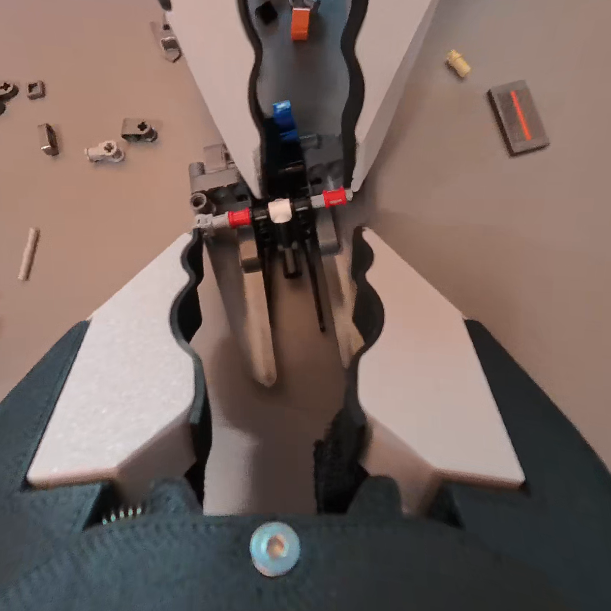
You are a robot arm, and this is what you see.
Q: how far between point (309, 204) and point (132, 506)
Give it in inches. Roughly is fine. Tell me briefly.
A: The estimated distance from point (132, 506) to point (309, 204) is 4 in.
Q: how far point (76, 240) from point (198, 429)
Give it in inches. Roughly is fine. Tell me briefly.
A: Point (198, 429) lies at a distance from point (76, 240) of about 6 in.
Q: Need depth of point (309, 204) from the camera. Give it in inches. Roughly is fine. Tell me briefly.
A: The z-distance from the camera to point (309, 204) is 6 in.
Q: what is distance of point (134, 220) to the camera
Give it in inches. Roughly is fine. Tell me briefly.
A: Point (134, 220) sits 7 in from the camera.
Q: Find the depth of point (76, 240). Give it in inches. Roughly is fine. Tell me briefly.
A: Relative to the camera, point (76, 240) sits at a depth of 7 in.
Q: the depth at point (153, 121) (inches)? Roughly is fine. Tell me briefly.
A: The range from the camera to point (153, 121) is 7 in.
